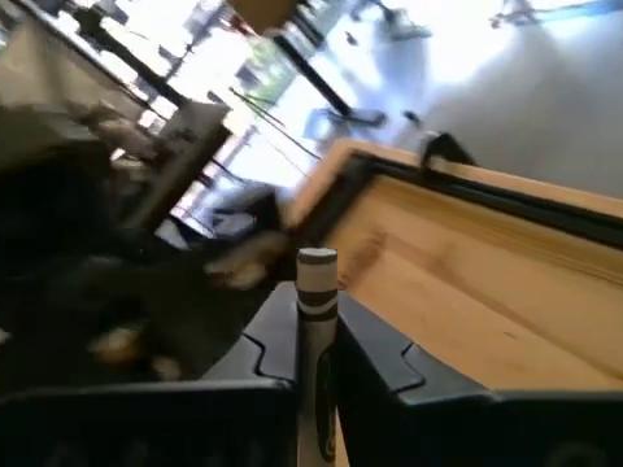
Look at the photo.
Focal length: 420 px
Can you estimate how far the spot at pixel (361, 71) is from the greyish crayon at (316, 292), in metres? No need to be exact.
Roughly 3.18 metres in a straight line.
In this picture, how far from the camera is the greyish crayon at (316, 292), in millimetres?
Close to 88 millimetres.
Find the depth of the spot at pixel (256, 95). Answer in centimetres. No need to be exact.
About 340 centimetres from the camera.
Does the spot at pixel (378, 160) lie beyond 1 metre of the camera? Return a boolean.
False
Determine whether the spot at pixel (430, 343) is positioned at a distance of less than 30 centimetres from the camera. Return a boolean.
False
